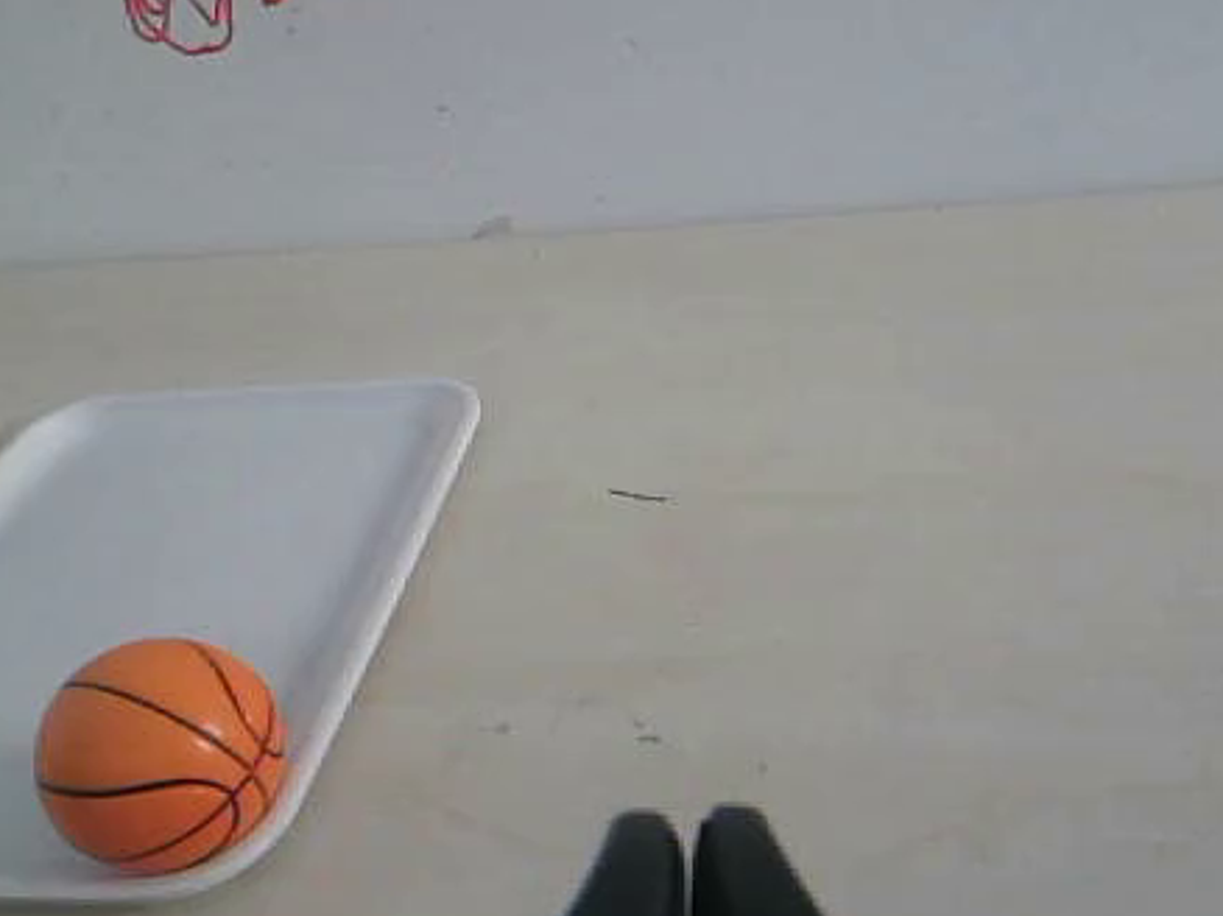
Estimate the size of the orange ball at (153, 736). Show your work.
Physical span ≈ 5.9 cm
Endpoints: (118, 645), (201, 862)
Apparent span = sqrt((201 - 118)^2 + (862 - 645)^2) = 232 px
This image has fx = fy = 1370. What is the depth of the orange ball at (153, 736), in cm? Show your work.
Distance = focal length * physical span / apparent span = 1370 * 5.9 / 232 = 34.8 cm
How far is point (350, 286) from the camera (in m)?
0.674
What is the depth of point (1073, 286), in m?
0.578
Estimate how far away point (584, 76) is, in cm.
64.8
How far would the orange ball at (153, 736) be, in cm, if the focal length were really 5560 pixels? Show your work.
Distance = focal length * physical span / apparent span = 5560 * 5.9 / 232 = 141.4 cm
